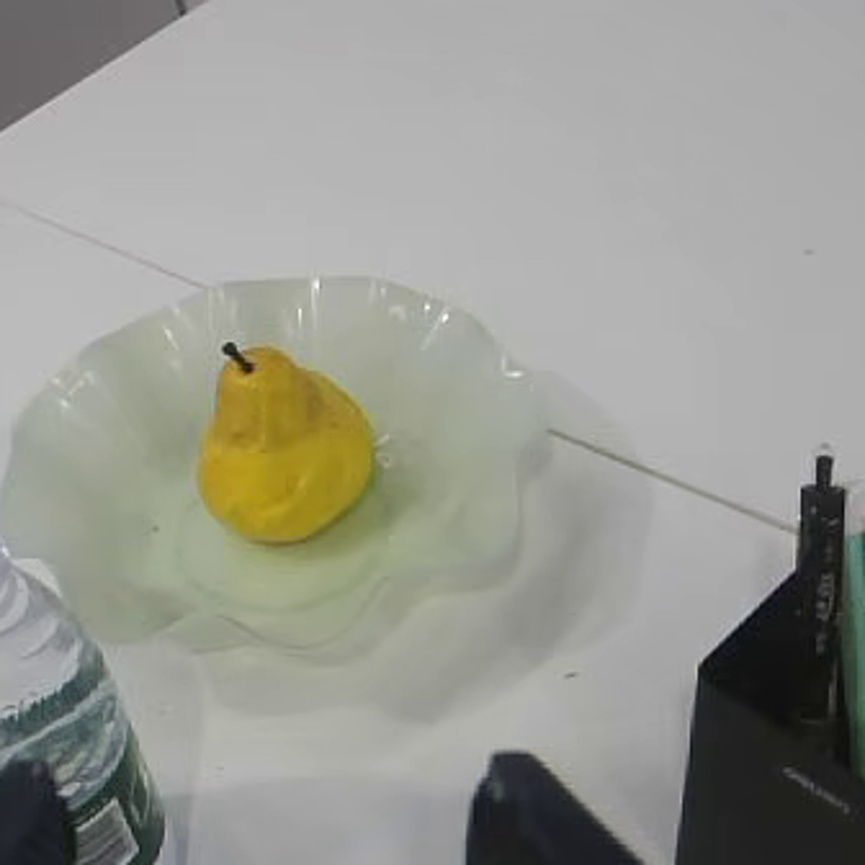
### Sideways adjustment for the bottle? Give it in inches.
Approximately 2.5 inches to the left.

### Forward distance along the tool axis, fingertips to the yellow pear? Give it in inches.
Looks like 14.2 inches.

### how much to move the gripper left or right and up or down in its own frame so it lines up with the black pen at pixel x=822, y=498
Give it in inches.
In the gripper's own frame, pointing the fingers straight at the black pen at pixel x=822, y=498 calls for a shift of 6.1 inches to the right and 2.4 inches down.

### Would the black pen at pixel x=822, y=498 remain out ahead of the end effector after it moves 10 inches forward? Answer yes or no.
No

